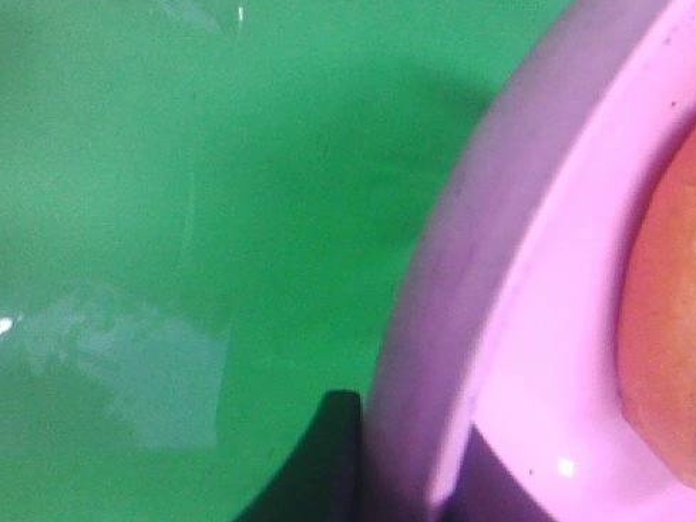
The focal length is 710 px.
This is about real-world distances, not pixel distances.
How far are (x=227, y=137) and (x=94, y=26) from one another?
4.7 centimetres

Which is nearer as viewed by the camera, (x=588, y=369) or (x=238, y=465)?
(x=588, y=369)

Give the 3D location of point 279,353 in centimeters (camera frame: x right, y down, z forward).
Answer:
(-2.4, 3.3, 25.4)

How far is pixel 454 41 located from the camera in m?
0.26

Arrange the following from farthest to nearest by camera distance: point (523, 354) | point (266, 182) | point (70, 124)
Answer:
point (266, 182)
point (70, 124)
point (523, 354)

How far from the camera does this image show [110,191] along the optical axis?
8.11 inches

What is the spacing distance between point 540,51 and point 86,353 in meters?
0.17

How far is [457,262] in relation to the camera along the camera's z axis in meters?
0.09

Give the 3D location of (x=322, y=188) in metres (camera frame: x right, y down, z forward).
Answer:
(-0.009, -0.025, 0.247)

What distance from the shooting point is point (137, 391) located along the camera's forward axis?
227 mm

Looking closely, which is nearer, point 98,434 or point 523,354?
point 523,354

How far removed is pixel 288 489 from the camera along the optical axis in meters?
0.09

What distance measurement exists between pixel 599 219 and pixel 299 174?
0.396 ft

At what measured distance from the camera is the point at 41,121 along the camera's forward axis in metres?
0.19

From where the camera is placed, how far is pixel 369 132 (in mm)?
251

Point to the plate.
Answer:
[558,370]

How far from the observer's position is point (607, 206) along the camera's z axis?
142mm

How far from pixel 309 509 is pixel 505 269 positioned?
35 mm
